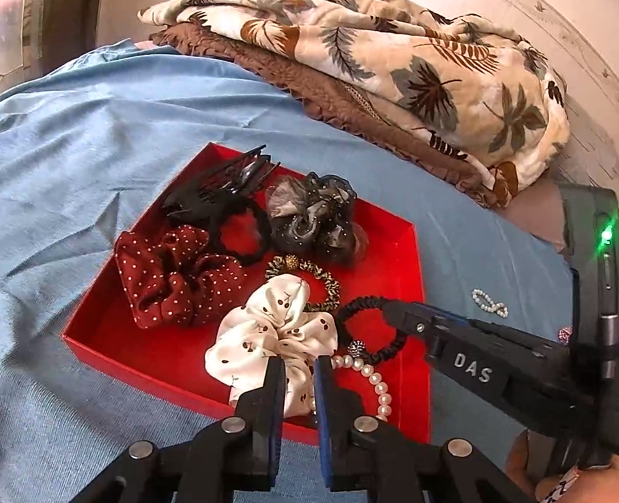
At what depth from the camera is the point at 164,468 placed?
5.6 cm

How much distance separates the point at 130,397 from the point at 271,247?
159mm

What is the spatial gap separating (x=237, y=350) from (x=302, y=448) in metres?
0.08

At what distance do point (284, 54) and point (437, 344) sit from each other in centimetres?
52.8

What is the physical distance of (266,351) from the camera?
0.510ft

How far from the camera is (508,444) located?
21.2 centimetres

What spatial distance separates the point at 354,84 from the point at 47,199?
1.579 feet

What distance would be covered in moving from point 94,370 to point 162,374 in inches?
1.84

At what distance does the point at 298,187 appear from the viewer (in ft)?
0.89

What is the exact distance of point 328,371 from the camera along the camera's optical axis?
0.10 meters

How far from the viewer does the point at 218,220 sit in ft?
0.75

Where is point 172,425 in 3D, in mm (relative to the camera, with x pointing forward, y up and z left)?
(144, -100, 81)

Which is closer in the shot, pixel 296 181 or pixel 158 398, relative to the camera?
pixel 158 398

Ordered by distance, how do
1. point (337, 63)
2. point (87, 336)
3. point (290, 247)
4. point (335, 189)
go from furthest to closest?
point (337, 63)
point (335, 189)
point (290, 247)
point (87, 336)

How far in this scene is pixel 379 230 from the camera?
0.33 meters

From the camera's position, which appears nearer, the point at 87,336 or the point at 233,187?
the point at 87,336

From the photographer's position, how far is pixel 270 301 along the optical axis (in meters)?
0.19

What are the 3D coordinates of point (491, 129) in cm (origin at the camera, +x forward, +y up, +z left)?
(45.8, 23.6, -33.3)

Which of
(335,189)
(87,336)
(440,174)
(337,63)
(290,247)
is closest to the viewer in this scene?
(87,336)

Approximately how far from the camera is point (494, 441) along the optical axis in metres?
0.21

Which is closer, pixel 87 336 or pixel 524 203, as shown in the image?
pixel 87 336

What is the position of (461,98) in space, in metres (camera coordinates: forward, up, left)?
(0.435, 0.275, -0.263)

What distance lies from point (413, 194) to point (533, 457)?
0.40 metres
